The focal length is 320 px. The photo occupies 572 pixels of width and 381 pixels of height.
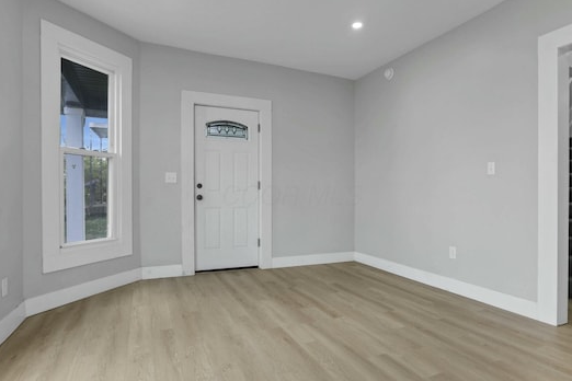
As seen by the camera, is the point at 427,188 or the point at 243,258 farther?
the point at 243,258

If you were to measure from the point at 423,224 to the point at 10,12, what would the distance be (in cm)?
404

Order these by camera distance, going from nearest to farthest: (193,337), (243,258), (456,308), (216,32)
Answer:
(193,337) → (456,308) → (216,32) → (243,258)

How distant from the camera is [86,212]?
3.13 metres

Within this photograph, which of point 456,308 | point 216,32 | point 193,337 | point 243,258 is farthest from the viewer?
point 243,258

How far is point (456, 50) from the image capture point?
3.18m

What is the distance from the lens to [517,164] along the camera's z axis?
2632 millimetres

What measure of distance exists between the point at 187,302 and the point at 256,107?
2465 millimetres

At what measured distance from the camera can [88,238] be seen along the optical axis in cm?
316

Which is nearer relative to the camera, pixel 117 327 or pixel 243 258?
pixel 117 327

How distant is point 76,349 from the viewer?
6.71 ft

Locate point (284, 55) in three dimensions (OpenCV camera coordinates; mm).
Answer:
(-17, -1623, 3914)

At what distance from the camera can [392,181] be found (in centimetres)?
401

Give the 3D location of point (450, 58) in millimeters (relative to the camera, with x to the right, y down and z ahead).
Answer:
(1654, -1321, 3236)

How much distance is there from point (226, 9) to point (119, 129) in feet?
5.29

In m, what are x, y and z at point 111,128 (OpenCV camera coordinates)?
(-1.80, -0.63, 3.37)

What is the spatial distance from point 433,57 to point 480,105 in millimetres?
827

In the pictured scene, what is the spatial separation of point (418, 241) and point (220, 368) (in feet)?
8.61

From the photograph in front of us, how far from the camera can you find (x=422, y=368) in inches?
70.8

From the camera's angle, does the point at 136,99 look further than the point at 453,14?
Yes

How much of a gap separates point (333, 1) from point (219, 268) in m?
3.14

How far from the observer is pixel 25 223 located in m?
2.59

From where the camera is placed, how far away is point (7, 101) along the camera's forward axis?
7.54ft
